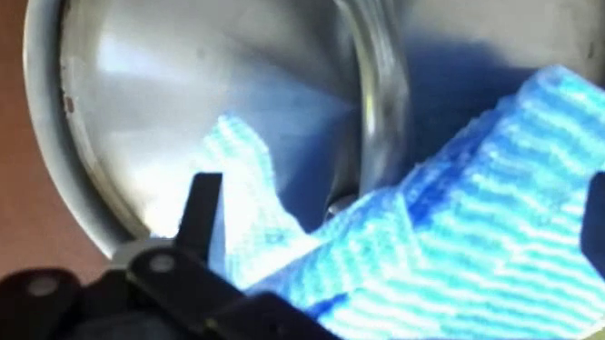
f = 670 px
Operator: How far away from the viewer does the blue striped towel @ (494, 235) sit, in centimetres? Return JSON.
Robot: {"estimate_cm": 16.6}
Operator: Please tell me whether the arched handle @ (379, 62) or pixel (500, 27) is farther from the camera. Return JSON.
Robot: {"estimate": "pixel (500, 27)"}
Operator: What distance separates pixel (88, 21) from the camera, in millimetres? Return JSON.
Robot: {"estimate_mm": 187}
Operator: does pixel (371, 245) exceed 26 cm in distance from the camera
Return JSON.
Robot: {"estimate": false}
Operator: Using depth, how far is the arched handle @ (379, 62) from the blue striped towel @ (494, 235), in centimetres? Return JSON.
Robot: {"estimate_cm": 5.1}
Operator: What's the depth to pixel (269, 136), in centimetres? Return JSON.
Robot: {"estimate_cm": 19.8}
